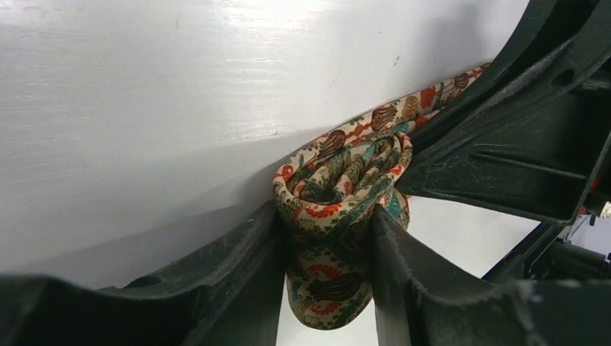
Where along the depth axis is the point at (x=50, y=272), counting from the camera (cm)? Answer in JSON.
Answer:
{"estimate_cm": 10.6}
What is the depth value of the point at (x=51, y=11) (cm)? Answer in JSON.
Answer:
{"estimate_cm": 9.3}
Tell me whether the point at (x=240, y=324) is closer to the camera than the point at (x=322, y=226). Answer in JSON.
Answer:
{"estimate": true}
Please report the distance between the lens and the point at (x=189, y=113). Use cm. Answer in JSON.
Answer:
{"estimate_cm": 12.1}
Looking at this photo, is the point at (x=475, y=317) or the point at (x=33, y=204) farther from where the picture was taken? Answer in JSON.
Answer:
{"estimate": "point at (x=33, y=204)"}
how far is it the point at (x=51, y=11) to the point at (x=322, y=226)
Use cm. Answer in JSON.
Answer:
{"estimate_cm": 9.0}
